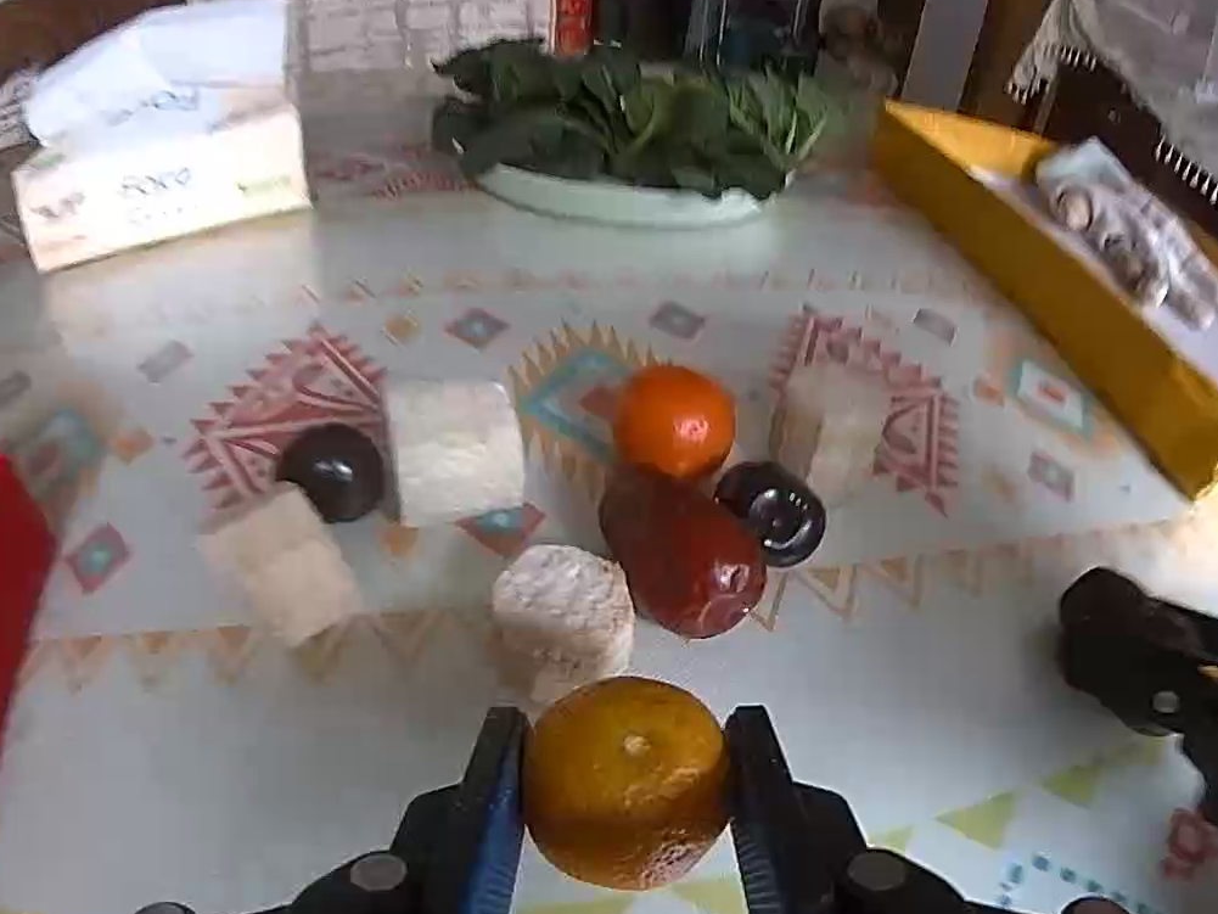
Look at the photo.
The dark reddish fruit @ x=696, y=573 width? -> Just about 2.7 centimeters.
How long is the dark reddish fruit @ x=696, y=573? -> Around 4.1 centimeters long.
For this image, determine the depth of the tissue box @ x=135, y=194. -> I'd say 24.9 centimeters.
